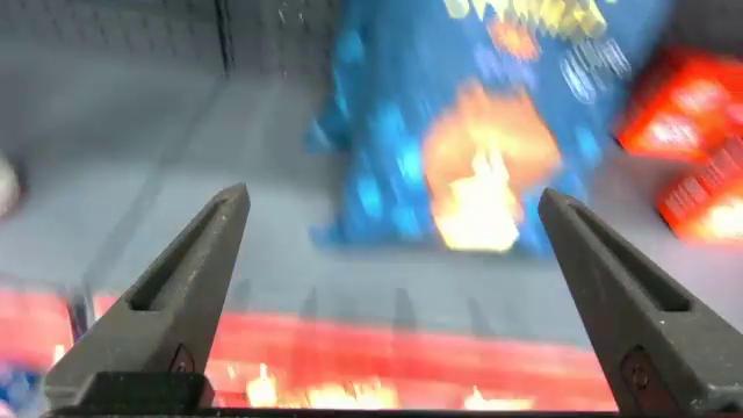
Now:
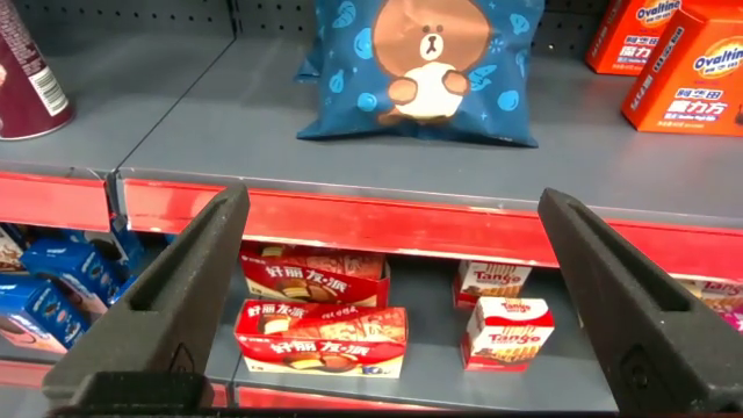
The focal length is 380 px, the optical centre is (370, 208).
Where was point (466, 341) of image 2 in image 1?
hidden
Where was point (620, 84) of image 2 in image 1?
[653, 168]
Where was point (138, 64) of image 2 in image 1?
[108, 106]
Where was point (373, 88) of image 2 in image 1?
[417, 204]
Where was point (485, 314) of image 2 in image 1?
hidden
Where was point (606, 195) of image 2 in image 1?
hidden
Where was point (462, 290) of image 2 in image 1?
hidden
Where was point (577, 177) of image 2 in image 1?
hidden
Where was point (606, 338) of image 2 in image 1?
on the gripper
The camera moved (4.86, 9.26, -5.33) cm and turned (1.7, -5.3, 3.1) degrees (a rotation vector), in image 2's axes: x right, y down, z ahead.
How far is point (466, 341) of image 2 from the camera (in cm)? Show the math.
In image 1: hidden, so can't triangulate
Estimated depth ≈ 59.1 cm
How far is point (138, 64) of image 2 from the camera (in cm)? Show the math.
In image 1: (108, 106)
Lens distortion: small
Without the rotation = (108, 106) rotated by (-1.7, 5.3, -3.1) degrees = (154, 136)
Disparity in y = 136 - 64 = 72 px
Pixels from centre = 136 - 208 = -72 px
Depth = (focal length * move down - pixels from centre * move ahead) / disparity = (380 * 9.26 - (-72) * (-5.33)) / 72 = (3518.8 - 383.76) / 72 = 3135.04 / 72 = 43.5 cm
